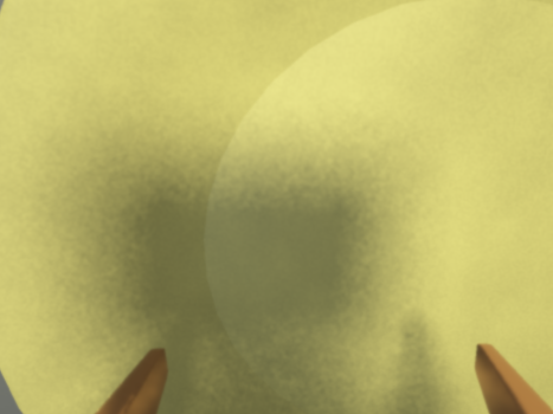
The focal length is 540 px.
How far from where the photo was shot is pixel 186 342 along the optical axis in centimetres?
14.7

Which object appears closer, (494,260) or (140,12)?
(140,12)

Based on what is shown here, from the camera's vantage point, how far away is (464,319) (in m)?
0.147

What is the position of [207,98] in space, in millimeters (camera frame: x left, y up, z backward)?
(15, 24, -122)

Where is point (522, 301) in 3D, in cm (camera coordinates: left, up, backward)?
(-6.8, -2.6, -14.4)

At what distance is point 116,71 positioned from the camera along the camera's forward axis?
112 millimetres

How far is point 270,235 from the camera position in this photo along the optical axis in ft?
0.453

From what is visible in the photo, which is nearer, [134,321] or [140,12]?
[140,12]

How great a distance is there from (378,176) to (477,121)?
2.7 centimetres

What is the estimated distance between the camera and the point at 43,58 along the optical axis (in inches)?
4.17

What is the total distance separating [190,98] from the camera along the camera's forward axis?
0.121 m

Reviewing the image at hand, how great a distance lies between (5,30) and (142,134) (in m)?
0.033

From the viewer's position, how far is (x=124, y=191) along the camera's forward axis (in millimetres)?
127

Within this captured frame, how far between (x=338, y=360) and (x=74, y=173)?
0.086 m

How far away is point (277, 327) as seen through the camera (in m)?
0.148
